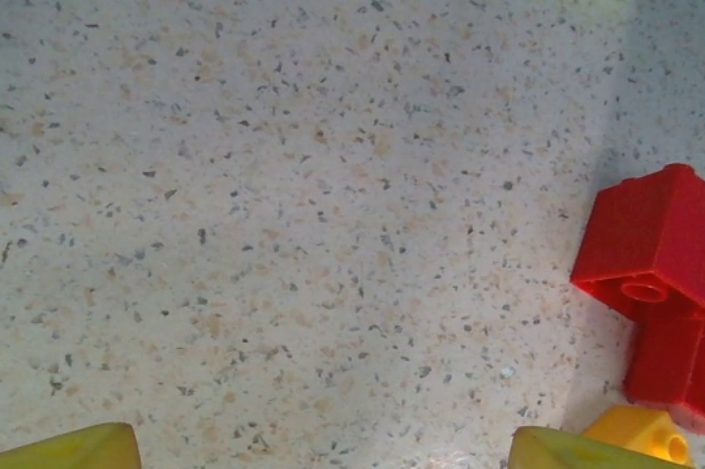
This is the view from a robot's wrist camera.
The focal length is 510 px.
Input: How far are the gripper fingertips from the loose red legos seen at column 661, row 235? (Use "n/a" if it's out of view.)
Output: ~4.9 in
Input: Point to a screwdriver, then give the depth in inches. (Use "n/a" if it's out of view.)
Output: n/a
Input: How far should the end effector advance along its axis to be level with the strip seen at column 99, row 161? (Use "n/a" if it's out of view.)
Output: n/a
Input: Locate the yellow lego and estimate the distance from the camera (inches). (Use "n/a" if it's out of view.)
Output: column 641, row 431, 6.1 in
